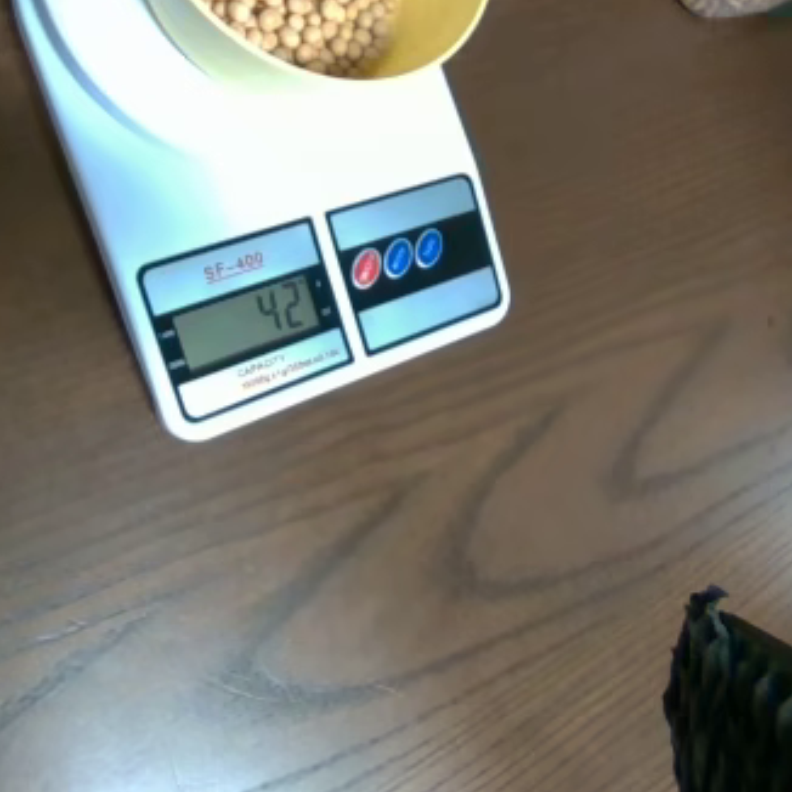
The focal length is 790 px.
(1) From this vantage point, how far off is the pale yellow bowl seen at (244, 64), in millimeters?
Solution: 224 mm.
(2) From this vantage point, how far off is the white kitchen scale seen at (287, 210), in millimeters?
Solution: 282 mm.
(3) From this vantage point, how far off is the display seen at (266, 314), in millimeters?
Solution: 279 mm.
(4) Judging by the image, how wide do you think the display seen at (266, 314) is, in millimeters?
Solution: 20 mm.
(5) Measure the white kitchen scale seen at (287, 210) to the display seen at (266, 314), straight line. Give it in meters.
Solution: 0.039 m.
